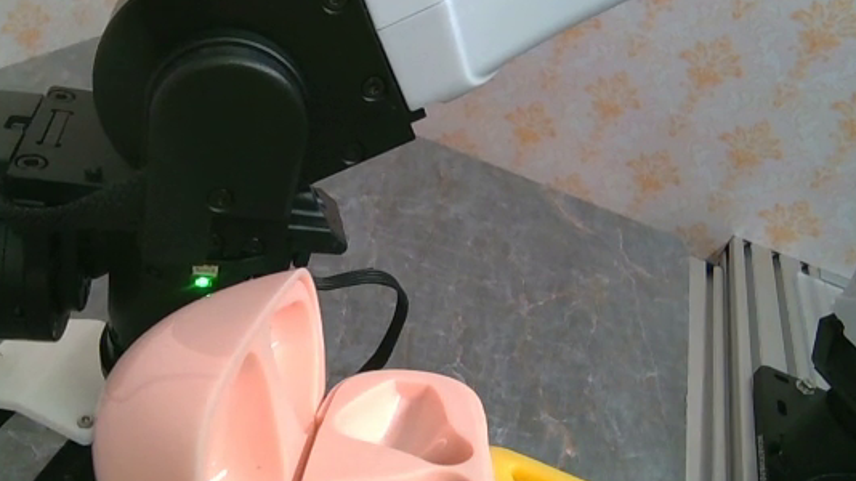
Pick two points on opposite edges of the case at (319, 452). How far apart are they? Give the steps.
Physical size ≈ 4.2 cm
Opposite edges: (93, 452), (488, 452)
Apparent size = 488 − 93 = 395 px
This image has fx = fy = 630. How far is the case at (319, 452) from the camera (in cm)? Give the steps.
Depth = focal length × physical size / apparent size = 630 × 4.2 / 395 = 6.7 cm
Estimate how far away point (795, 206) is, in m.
0.636
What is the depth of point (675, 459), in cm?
41.7
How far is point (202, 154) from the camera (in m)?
0.135
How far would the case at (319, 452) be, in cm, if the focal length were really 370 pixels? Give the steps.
Depth = focal length × physical size / apparent size = 370 × 4.2 / 395 = 3.9 cm
